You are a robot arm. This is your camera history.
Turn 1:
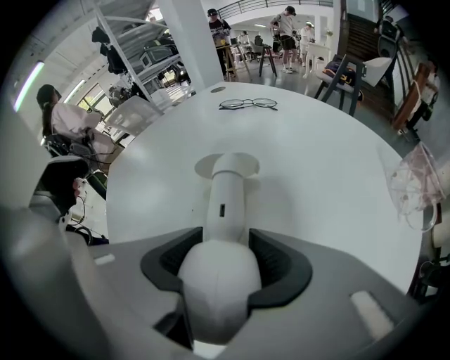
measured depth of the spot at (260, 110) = 211mm
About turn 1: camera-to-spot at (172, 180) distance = 168mm
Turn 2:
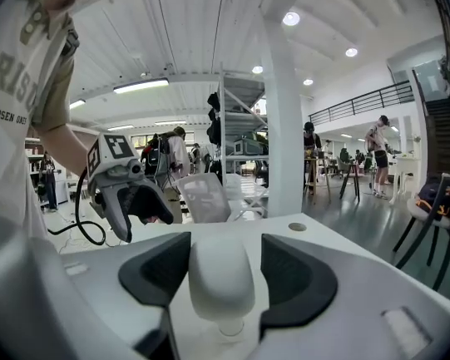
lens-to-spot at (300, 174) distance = 991mm
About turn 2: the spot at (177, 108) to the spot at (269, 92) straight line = 3795mm
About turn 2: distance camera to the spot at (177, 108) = 3708mm
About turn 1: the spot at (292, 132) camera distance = 163mm
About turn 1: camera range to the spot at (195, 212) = 132mm
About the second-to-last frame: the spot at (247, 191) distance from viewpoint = 132mm
